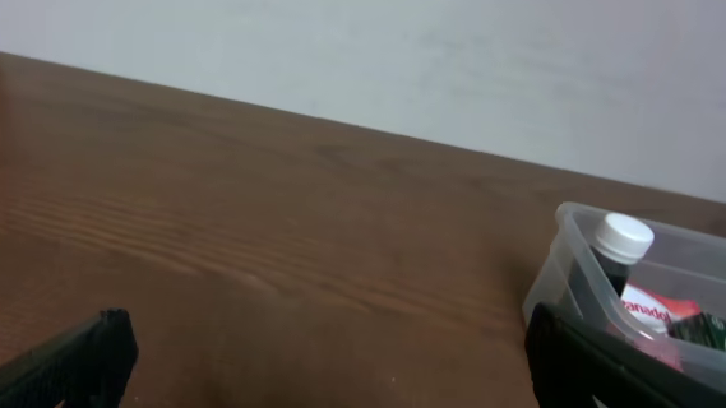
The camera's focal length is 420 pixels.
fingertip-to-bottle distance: 254 millimeters
